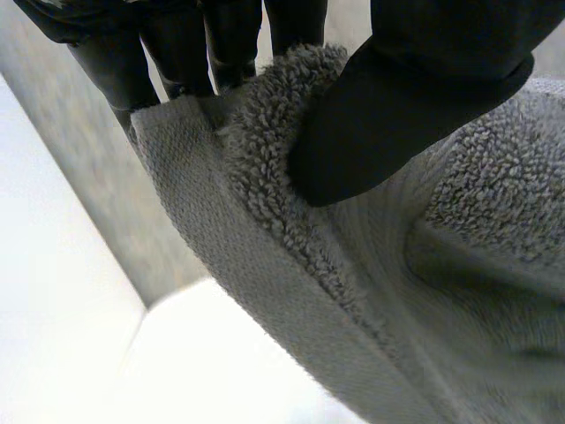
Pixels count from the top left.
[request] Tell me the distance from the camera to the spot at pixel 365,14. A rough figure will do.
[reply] ~0.67 metres
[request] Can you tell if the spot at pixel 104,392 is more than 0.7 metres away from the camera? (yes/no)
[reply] No
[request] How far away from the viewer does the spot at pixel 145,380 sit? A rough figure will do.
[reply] ~0.50 metres
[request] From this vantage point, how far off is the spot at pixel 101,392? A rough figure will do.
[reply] ~0.49 metres
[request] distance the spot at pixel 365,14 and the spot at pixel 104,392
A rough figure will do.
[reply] ~0.79 metres
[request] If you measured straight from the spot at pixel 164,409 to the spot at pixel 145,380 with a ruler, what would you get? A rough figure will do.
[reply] ~0.09 metres
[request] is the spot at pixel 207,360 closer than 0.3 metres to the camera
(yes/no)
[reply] No
